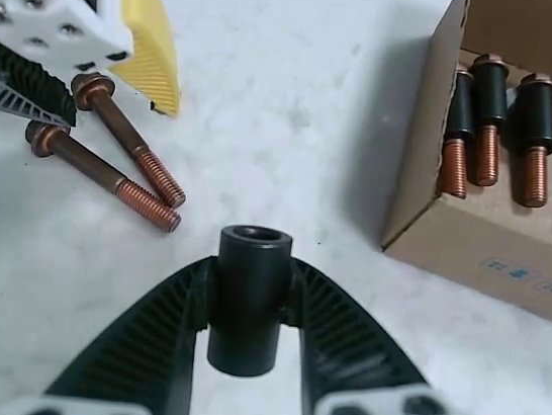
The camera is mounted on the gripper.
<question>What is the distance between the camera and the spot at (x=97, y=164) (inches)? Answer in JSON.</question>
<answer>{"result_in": 7.1}</answer>
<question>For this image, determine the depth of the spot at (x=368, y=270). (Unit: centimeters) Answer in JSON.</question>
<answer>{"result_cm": 18.8}</answer>
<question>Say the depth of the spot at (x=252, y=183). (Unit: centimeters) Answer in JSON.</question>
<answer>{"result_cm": 19.9}</answer>
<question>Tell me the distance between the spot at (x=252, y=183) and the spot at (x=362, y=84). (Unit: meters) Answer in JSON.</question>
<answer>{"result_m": 0.082}</answer>
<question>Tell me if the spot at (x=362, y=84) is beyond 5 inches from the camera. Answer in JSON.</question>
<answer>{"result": true}</answer>
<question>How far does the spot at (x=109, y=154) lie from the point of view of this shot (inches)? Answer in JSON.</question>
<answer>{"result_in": 7.6}</answer>
